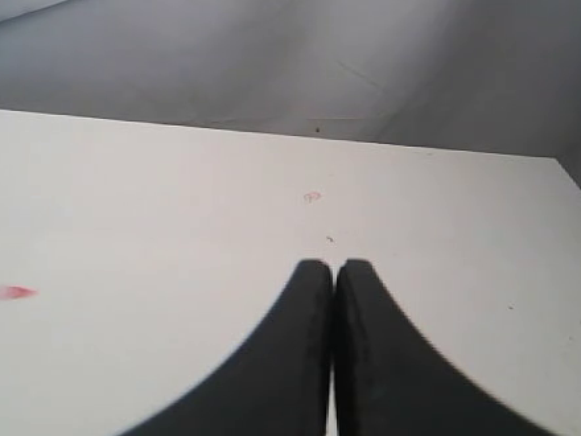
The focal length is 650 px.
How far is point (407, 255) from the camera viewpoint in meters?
0.522

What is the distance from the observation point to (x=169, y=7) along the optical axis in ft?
2.958

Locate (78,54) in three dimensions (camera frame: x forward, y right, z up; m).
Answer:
(0.935, -0.303, 0.234)

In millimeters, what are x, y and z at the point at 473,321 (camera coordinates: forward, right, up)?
(459, 128, -72)

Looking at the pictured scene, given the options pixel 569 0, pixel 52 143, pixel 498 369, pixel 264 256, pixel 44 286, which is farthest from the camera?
pixel 569 0

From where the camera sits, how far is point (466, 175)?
658mm

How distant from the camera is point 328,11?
91.0 centimetres

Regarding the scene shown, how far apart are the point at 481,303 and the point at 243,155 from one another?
28.2 cm

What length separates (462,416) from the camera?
0.223 ft

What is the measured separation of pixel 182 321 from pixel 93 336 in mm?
55

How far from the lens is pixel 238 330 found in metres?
0.432

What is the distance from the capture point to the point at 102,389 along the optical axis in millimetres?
384

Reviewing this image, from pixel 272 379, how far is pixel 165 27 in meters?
0.904

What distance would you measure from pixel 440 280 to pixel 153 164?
286 mm

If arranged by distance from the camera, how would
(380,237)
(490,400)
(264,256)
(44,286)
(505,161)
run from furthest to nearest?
(505,161)
(380,237)
(264,256)
(44,286)
(490,400)

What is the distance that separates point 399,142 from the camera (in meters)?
1.014

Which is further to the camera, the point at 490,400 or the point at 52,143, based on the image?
the point at 52,143

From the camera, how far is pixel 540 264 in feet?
1.732

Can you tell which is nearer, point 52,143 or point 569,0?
point 52,143

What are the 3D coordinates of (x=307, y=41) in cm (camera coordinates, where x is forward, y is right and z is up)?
(93.1, 2.4, 25.7)

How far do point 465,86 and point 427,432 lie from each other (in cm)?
96.5

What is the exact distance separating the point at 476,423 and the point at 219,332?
0.373 m

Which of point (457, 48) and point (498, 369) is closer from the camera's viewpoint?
point (498, 369)
